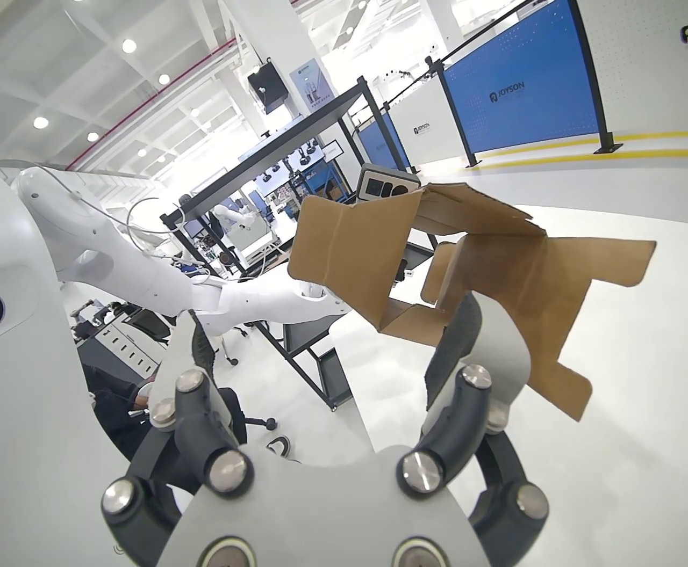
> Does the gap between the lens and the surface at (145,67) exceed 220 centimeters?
yes
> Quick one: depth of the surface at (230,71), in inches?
158.1 inches
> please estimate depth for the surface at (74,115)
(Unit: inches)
135.1 inches
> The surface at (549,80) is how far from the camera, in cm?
166.4 centimeters
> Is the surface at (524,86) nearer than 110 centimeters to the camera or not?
no
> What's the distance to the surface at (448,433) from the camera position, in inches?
2.5 inches
